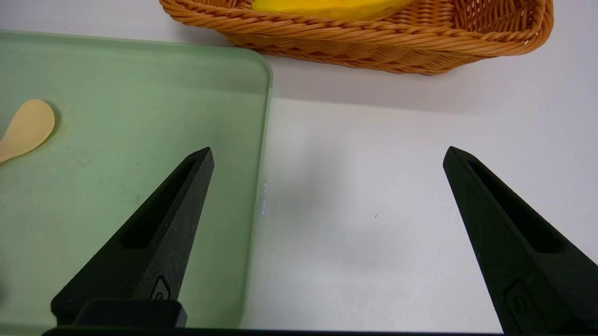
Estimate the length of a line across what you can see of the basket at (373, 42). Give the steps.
Actual size ≈ 25.5 cm
Edge pixels: (225, 37), (549, 37)
Size in pixels = 549 - 225 = 324 px
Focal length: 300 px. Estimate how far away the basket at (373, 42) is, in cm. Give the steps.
Distance = focal length * actual size / size in pixels = 300 * 25.5 / 324 = 23.6 cm
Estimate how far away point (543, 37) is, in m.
0.216
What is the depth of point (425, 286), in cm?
25.4
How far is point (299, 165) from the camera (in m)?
0.280
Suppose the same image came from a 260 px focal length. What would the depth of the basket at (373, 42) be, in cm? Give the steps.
Distance = focal length * actual size / size in pixels = 260 * 25.5 / 324 = 20.5 cm
